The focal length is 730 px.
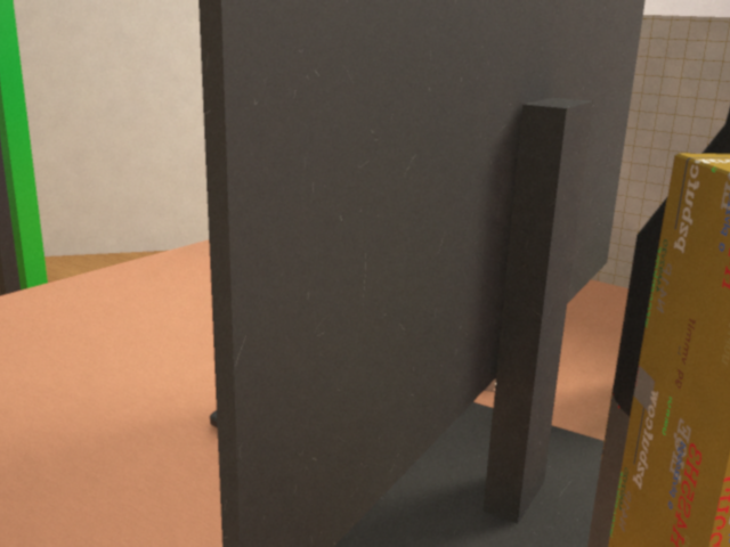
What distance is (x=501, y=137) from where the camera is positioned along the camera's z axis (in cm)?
38.5

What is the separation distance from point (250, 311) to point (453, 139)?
0.489 ft

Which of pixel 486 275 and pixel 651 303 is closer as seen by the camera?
pixel 651 303

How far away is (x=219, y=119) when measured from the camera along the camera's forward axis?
0.203m

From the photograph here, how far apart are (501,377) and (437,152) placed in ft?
0.609

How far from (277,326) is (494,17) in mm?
197

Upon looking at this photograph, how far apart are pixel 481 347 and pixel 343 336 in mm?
163

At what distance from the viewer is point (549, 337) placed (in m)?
0.451

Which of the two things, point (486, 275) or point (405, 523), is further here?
point (405, 523)

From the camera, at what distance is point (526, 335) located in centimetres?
43.6

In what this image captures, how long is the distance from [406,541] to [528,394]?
12.1 cm

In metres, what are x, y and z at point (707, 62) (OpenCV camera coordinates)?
(0.420, -0.259, 0.873)

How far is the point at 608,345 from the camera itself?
77.1 centimetres

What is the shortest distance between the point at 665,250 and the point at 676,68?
76.3 cm

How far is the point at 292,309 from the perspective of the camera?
24.8 cm

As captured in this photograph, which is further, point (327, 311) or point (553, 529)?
point (553, 529)

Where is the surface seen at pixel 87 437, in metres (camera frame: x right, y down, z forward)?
(-0.219, 0.129, 0.583)

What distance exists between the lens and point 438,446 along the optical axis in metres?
0.562

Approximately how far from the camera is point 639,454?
0.255 m

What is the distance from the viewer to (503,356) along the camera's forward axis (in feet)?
1.468

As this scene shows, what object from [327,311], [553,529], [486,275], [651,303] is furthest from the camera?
[553,529]

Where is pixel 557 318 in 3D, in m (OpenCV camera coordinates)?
(0.123, 0.029, 0.459)

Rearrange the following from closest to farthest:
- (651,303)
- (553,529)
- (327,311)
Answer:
1. (651,303)
2. (327,311)
3. (553,529)
